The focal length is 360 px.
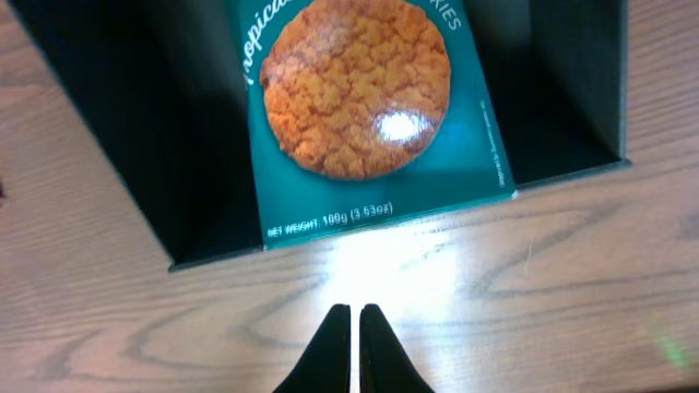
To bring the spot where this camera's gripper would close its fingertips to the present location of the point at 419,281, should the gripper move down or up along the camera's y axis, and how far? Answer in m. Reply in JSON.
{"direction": "down", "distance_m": 0.027}

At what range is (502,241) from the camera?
237 mm

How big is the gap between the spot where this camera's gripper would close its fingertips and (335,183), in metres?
0.040

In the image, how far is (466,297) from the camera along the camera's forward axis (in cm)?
26.0

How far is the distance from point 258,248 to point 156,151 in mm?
69

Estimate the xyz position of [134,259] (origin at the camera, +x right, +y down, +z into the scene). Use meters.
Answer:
(-0.165, 0.047, 0.268)

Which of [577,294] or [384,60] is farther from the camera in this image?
[577,294]

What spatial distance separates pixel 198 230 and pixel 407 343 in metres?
0.191

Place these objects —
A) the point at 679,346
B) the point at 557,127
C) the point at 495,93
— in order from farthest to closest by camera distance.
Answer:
the point at 679,346 → the point at 495,93 → the point at 557,127

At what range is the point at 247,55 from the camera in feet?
0.358

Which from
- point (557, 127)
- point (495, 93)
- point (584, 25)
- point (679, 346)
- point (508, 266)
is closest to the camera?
point (584, 25)

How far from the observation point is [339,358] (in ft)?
0.214

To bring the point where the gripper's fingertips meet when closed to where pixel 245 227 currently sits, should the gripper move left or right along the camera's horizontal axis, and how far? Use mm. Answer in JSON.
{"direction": "left", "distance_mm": 53}

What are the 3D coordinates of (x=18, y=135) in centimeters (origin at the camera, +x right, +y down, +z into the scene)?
(-21.7, -4.0, 22.8)

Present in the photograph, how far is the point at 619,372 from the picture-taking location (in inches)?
11.12

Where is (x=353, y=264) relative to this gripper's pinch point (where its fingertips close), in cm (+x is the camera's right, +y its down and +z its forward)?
(0.2, 1.5, 15.9)

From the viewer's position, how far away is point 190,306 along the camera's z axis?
28.5cm

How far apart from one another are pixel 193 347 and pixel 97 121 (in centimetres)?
23.6

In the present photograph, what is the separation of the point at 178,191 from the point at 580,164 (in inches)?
7.03

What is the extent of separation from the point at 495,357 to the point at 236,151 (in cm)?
25.4

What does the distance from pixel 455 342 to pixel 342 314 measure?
9.15 inches

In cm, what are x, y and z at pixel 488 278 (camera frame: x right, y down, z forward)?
(9.7, 5.8, 25.1)

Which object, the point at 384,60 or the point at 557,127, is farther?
the point at 557,127

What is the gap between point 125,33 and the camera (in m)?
0.166

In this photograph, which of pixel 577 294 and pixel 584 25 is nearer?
pixel 584 25

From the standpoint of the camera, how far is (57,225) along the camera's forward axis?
25.9cm

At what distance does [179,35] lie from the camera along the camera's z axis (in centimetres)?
19.0
